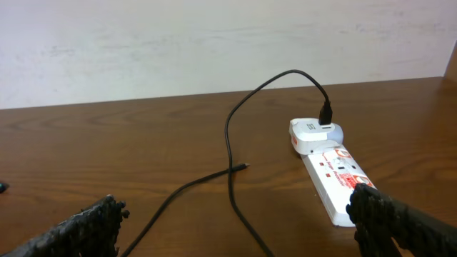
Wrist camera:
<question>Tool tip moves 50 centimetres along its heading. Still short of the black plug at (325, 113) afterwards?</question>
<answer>no</answer>
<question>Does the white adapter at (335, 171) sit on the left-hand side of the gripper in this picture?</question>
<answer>no</answer>
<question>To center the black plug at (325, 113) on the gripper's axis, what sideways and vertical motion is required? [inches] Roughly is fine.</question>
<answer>right 6 inches and down 2 inches</answer>
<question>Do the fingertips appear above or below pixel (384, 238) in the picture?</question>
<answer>above</answer>
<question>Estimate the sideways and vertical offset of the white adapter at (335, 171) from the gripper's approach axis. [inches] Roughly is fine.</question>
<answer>right 6 inches and down 4 inches</answer>
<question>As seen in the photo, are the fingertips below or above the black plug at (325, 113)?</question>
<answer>below</answer>
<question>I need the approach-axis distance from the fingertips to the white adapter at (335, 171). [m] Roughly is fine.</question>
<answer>0.18 metres</answer>
